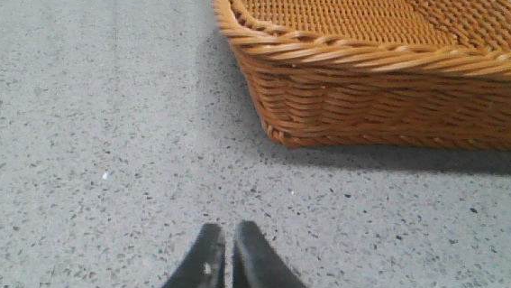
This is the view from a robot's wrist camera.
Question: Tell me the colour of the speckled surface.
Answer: The speckled surface is light grey.

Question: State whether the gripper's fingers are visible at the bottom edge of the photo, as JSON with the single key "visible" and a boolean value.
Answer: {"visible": true}

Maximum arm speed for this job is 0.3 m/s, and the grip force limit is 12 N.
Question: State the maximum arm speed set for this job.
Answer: 0.3 m/s

Question: What's the approach distance from the fingertips to the brown wicker basket near (372, 86)?
Answer: 9.3 centimetres

Question: Distance and direction, both horizontal and vertical, from the gripper's aim to the brown wicker basket near (372, 86)?
Answer: Right by 6.4 centimetres and up by 2.9 centimetres

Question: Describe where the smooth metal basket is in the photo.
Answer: The basket at the upper right is woven wicker, not smooth metal.

